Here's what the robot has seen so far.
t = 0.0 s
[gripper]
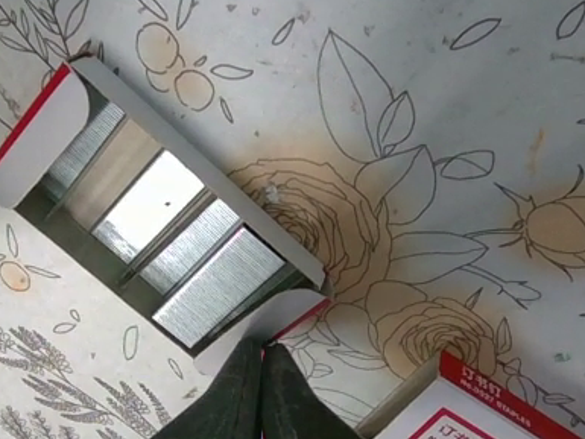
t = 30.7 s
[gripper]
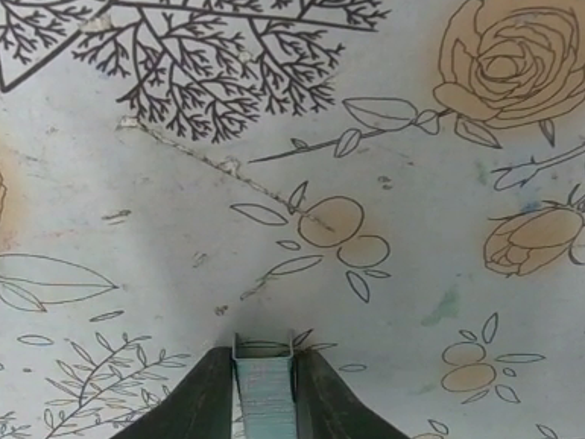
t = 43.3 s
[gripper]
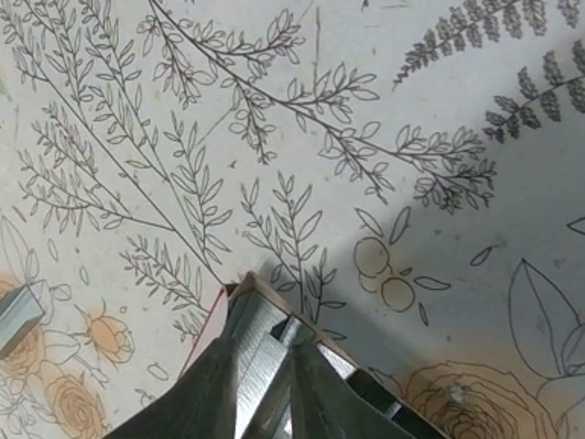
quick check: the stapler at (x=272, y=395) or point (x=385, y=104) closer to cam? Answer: point (x=385, y=104)
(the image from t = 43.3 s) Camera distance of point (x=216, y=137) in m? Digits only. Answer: 0.170
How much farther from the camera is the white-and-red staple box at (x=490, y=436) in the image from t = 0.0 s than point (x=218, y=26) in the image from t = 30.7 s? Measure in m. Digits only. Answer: 0.046
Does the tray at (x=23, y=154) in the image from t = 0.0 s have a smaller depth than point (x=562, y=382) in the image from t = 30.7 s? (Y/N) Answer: Y
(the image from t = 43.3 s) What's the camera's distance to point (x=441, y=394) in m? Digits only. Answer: 0.151
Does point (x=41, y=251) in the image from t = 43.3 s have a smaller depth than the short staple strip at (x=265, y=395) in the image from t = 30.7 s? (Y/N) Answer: N
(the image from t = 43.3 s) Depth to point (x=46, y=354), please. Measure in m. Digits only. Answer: 0.227
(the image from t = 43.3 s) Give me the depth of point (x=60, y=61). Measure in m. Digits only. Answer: 0.194
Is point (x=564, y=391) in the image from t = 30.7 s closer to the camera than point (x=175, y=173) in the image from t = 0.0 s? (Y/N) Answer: N
